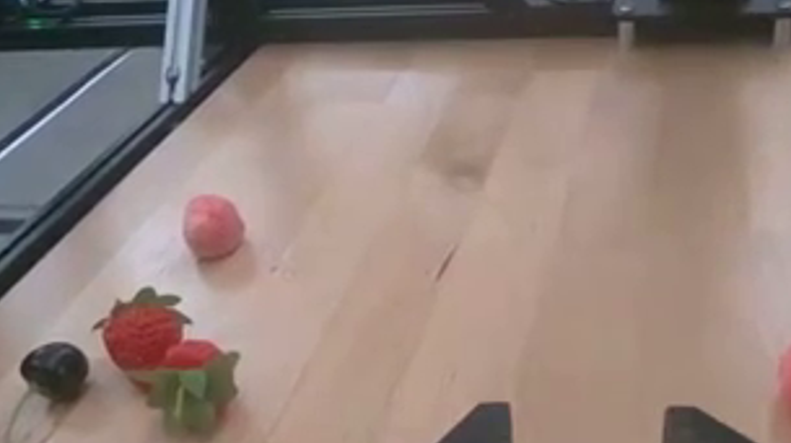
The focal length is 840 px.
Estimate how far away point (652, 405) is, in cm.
32.8
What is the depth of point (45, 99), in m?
3.225
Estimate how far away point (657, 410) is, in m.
0.325
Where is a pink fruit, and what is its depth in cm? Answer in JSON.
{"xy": [211, 213], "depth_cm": 43.6}
